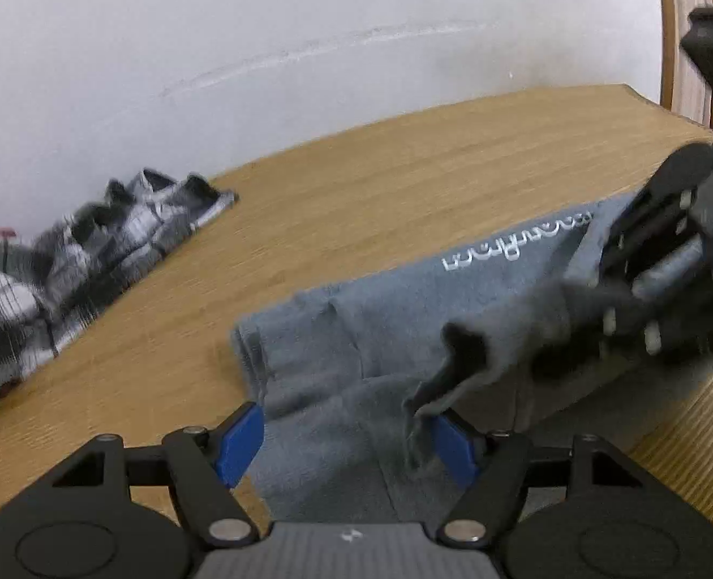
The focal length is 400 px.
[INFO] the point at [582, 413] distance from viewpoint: 0.211 m
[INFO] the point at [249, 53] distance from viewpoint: 0.523 m
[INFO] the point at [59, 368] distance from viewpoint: 0.331 m
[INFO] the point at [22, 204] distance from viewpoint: 0.478 m
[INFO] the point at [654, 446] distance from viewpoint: 0.185 m
